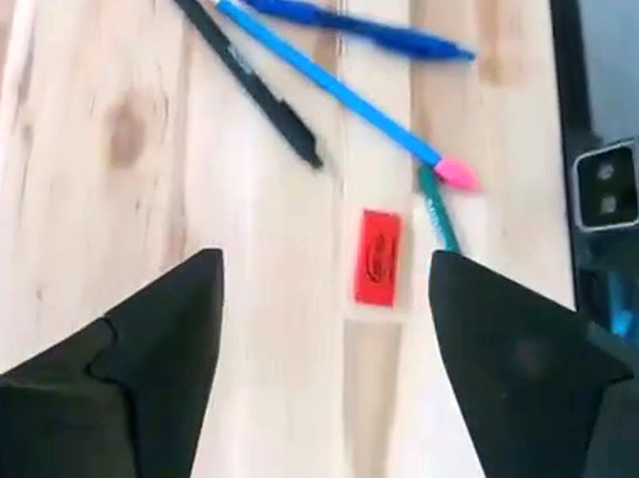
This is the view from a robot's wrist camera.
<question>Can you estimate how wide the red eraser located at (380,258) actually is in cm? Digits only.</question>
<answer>2</answer>
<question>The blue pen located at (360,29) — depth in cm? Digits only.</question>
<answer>31</answer>
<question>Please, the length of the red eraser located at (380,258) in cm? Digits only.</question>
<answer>5</answer>
